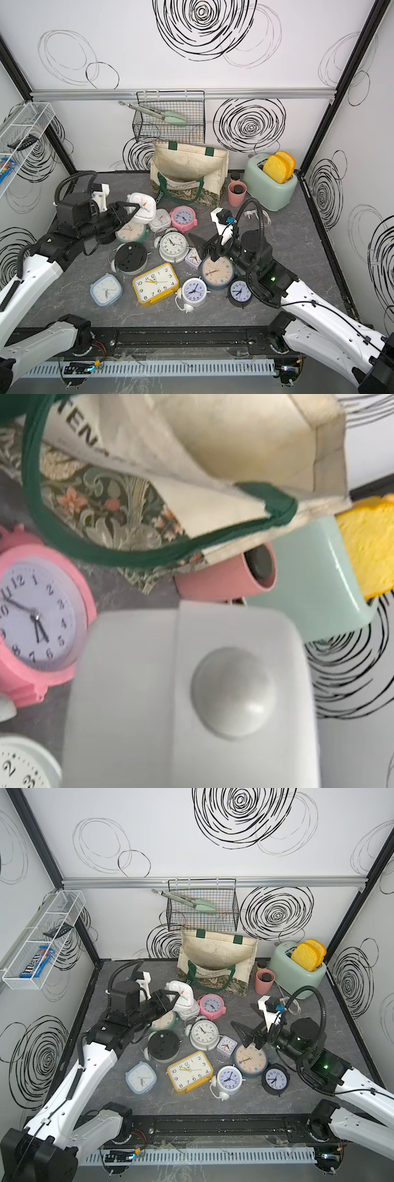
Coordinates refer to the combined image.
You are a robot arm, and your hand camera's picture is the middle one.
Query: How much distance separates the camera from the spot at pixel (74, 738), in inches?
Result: 2.9in
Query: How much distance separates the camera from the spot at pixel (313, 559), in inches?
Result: 23.6in
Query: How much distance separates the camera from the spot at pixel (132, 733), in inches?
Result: 2.9in
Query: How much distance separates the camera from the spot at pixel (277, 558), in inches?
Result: 24.4in
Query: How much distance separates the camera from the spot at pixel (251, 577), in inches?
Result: 20.1in
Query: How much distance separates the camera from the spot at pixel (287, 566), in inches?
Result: 24.4in
